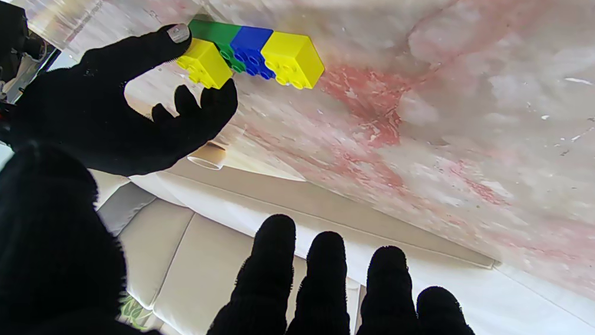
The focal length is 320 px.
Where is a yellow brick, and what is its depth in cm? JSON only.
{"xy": [292, 60], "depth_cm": 21.2}
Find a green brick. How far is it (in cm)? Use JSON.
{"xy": [216, 32], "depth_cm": 25.1}
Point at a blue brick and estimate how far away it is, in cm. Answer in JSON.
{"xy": [250, 38], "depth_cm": 23.1}
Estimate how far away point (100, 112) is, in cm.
22.5
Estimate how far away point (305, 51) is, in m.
0.215
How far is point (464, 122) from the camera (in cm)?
21.4
